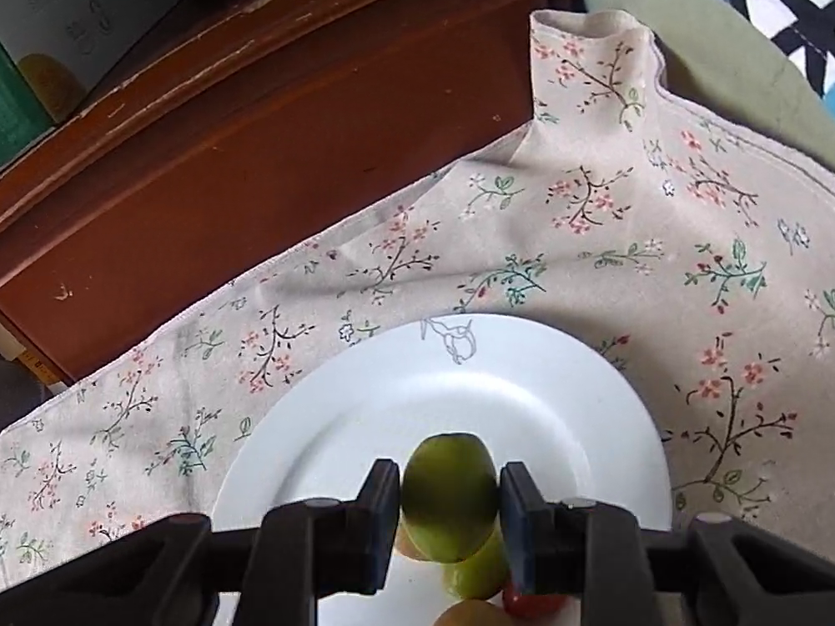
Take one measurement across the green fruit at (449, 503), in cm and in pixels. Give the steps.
Physical size: about 3.1 cm
Opposite edges: (442, 434), (456, 561)
Apparent size = sqrt((456 - 442)^2 + (561 - 434)^2) = 128 px
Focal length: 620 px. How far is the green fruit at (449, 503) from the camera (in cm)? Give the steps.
Distance = focal length * physical size / apparent size = 620 * 3.1 / 128 = 15.0 cm
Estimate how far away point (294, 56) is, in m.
0.313
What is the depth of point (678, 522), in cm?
20.8
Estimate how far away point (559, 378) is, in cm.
25.8
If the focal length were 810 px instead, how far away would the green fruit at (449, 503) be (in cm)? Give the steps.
Distance = focal length * physical size / apparent size = 810 * 3.1 / 128 = 19.6 cm
